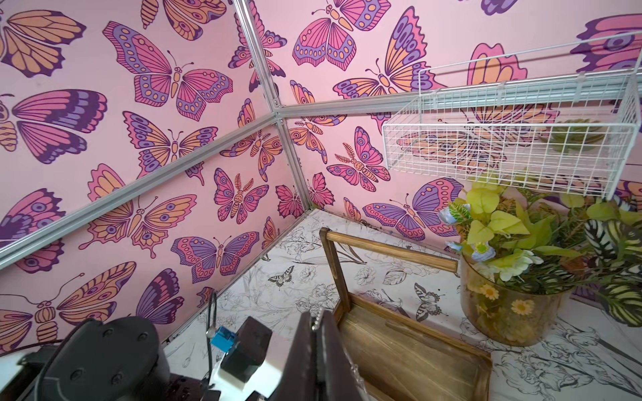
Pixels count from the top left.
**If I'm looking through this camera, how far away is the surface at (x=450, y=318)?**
Looks like 19.5 in.

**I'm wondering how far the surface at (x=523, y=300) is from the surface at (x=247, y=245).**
Approximately 30.5 in.

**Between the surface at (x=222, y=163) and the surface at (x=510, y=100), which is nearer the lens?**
That would be the surface at (x=510, y=100).

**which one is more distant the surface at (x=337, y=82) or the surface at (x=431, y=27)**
The surface at (x=337, y=82).

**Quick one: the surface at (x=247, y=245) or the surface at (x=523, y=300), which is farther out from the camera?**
The surface at (x=247, y=245) is the farther one.

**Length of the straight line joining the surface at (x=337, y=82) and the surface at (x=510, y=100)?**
It's about 15.3 in.

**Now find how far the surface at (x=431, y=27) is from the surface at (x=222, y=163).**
Estimated: 25.3 in.

